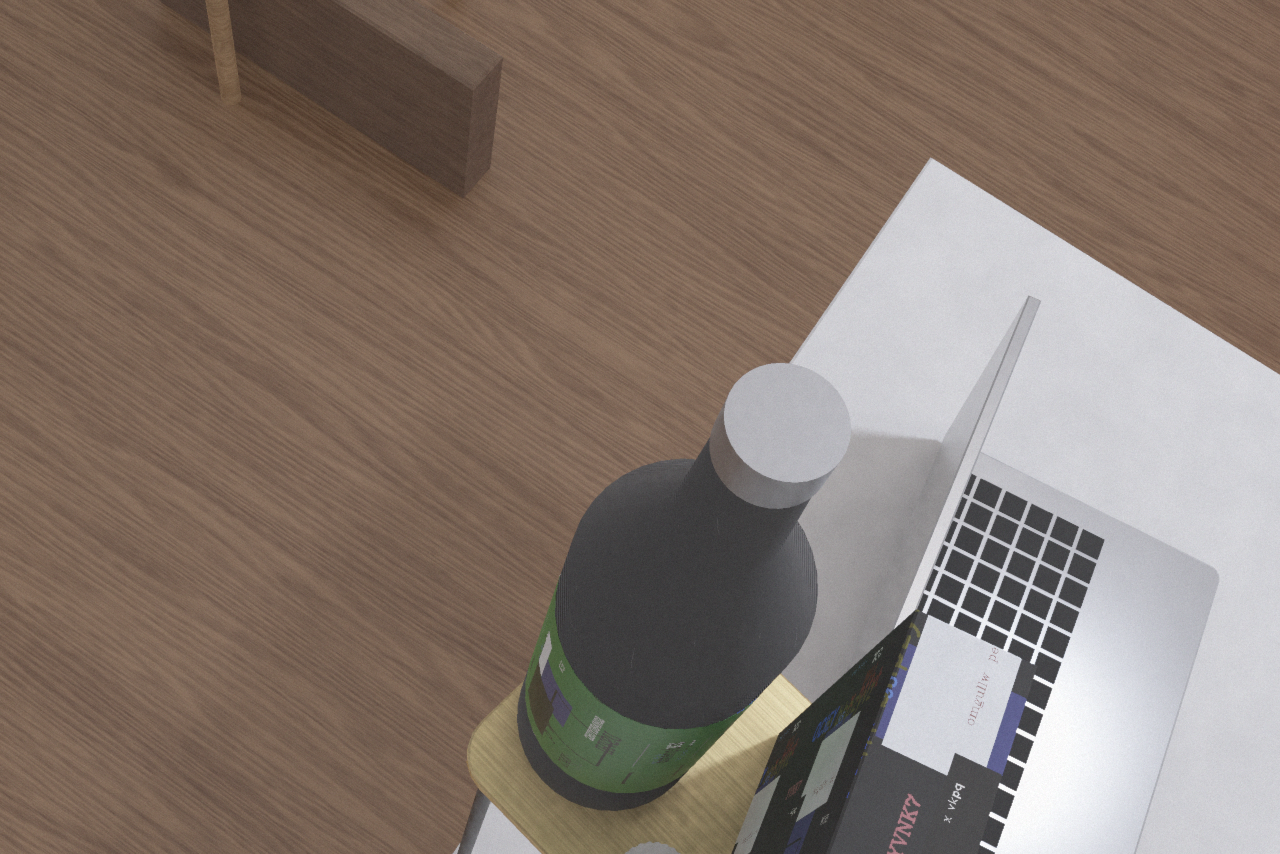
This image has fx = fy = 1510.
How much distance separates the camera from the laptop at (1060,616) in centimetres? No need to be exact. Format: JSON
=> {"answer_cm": 99}
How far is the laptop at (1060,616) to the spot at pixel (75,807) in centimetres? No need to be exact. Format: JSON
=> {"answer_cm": 124}
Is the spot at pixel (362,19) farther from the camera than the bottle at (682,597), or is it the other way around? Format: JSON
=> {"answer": "spot at pixel (362,19)"}
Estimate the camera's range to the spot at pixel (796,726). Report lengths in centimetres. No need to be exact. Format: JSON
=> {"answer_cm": 59}
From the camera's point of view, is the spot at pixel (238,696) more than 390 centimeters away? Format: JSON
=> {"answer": false}
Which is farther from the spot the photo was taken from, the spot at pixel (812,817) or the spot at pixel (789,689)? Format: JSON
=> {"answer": "spot at pixel (789,689)"}
